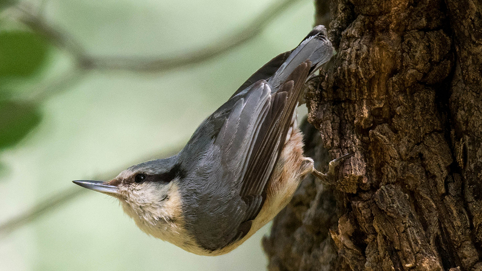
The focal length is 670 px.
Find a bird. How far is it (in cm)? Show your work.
Pixel: (229, 161)
Edges: (153, 236), (333, 51)
Size in pixels = sqrt((333 - 153)**2 + (236 - 51)**2) = 258 px
True size ~ 10.7 cm
Depth = focal length * true size / size in pixels = 670 * 10.7 / 258 = 27.8 cm
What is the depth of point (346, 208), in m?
0.27
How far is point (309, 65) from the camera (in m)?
0.27
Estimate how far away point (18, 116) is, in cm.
28.0
